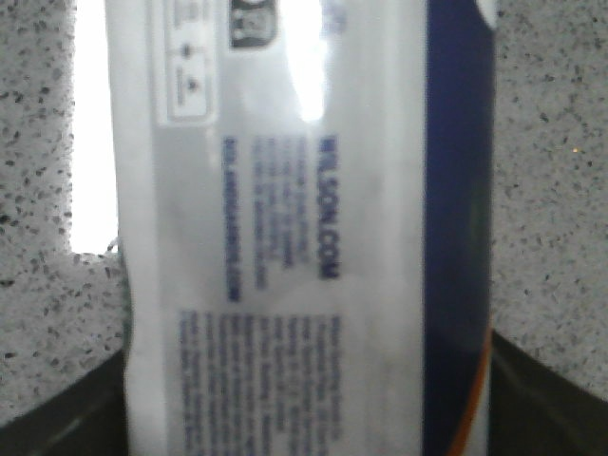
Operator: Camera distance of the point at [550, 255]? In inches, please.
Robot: 6.5 inches
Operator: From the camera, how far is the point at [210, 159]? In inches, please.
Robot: 2.8 inches
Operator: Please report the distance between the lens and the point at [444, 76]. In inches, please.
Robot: 2.9 inches
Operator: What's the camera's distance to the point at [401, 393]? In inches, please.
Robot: 3.0 inches
